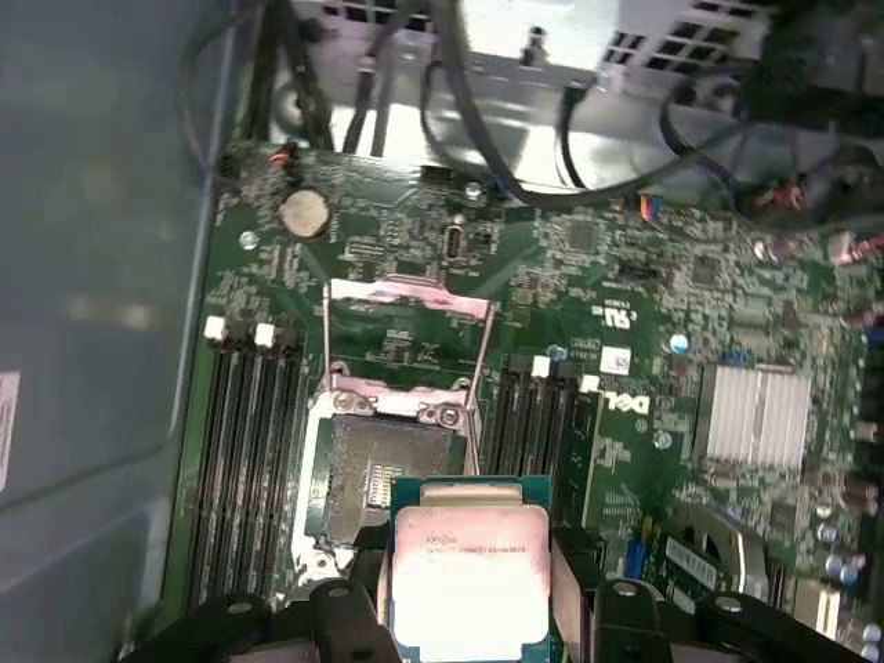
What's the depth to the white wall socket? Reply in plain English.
I can't see the white wall socket here.
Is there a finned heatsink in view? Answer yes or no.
Yes
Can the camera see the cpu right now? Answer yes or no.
Yes
